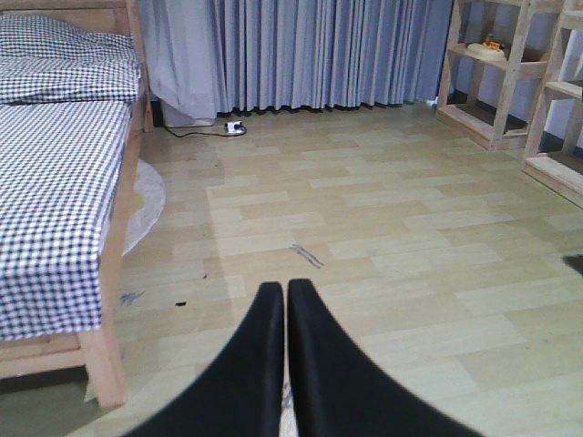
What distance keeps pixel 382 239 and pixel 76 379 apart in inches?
46.49

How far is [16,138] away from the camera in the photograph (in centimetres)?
142.4

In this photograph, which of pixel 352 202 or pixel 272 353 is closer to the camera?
pixel 272 353

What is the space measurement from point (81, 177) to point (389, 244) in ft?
3.82

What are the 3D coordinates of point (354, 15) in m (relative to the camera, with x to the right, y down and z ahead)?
(0.489, -1.234, 3.048)

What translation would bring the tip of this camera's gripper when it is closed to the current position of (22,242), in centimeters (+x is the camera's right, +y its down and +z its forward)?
(-54.0, 6.0, 82.7)

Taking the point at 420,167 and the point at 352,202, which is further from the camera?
the point at 420,167

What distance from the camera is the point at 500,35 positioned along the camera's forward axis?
291.1 cm

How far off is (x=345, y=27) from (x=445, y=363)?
242.5 centimetres

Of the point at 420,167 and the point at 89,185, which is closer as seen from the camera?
the point at 89,185

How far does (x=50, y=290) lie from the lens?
0.94m

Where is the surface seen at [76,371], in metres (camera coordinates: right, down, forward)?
(-0.556, 0.468, 1.236)

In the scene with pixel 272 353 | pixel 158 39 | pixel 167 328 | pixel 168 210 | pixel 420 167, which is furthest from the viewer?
pixel 158 39

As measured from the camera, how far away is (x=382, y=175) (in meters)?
2.38

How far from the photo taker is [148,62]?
9.016 feet

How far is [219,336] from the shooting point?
53.34 inches

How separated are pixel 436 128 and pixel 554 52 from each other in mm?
923

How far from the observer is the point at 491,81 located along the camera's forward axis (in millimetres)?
3080

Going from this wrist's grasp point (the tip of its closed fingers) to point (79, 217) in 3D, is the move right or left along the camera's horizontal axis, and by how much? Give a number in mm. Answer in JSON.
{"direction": "left", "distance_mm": 452}

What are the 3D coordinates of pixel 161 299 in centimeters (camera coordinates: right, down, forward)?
(-39.7, 33.2, 149.6)

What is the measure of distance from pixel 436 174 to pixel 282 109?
136.6 centimetres

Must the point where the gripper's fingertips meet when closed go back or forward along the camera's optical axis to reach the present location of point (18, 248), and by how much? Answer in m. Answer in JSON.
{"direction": "forward", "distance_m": 0.817}

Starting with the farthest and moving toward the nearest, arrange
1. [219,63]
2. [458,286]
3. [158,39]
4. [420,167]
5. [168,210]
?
[219,63] > [158,39] > [420,167] > [168,210] > [458,286]

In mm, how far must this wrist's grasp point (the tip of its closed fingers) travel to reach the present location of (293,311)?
19

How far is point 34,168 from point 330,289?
97.9cm

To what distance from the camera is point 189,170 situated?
239.0cm

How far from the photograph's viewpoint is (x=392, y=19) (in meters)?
3.12
